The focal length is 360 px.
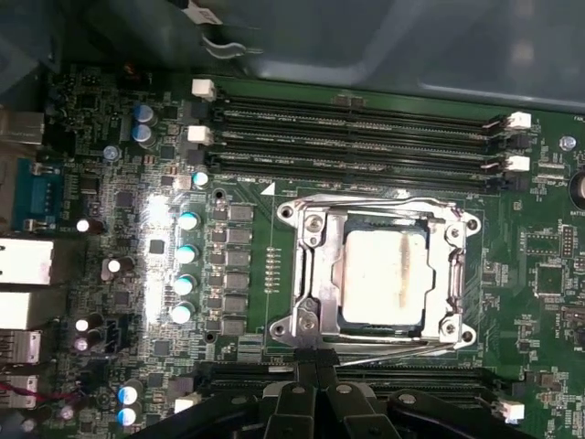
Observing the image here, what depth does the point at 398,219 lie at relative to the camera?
177 mm

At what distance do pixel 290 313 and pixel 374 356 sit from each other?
0.05 meters

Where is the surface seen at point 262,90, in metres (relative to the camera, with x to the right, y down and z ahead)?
(-0.014, -0.065, 0.175)

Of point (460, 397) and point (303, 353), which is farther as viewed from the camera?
point (460, 397)

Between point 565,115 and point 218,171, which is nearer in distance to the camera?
point 218,171

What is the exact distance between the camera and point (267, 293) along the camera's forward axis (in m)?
0.17

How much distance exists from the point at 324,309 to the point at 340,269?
0.02m

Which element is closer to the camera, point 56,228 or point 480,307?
point 56,228

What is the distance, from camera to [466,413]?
9.7 centimetres

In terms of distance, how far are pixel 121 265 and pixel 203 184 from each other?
5.0cm

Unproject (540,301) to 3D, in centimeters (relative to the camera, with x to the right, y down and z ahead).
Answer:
(13.0, 4.1, 18.8)

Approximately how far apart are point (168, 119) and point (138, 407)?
134 millimetres

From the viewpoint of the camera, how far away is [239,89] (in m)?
0.17

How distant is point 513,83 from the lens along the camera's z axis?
0.549 ft

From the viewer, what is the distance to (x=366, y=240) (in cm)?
17.1

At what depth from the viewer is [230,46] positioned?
150 mm

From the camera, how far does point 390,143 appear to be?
17.9 cm

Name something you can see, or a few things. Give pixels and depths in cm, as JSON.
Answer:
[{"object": "green motherboard", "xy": [248, 183], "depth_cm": 17.4}, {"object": "cpu", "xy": [384, 279], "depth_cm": 17.1}]
